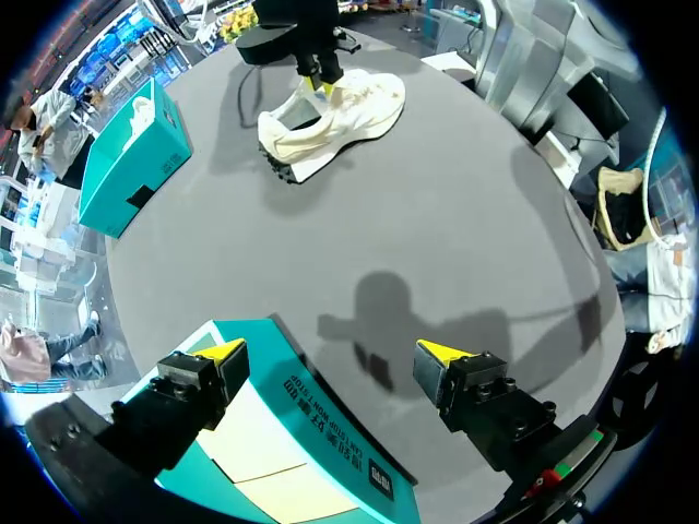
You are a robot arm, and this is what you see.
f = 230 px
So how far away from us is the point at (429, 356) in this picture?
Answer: 9.1 centimetres.
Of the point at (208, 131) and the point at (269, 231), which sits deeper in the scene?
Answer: The point at (208, 131).
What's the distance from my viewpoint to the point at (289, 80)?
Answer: 41.6 centimetres.
